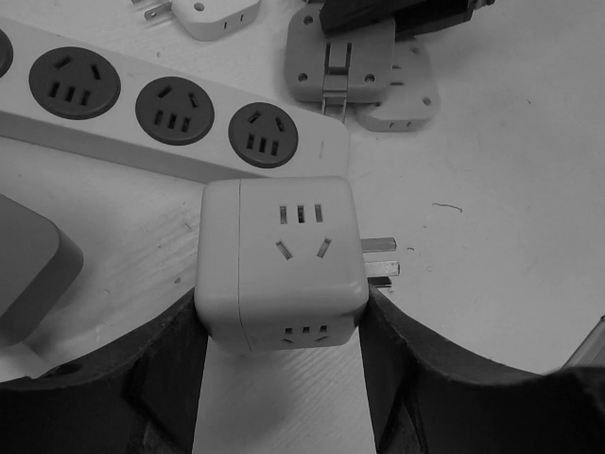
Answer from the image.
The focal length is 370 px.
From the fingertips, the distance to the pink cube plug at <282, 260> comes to 3.2 cm.
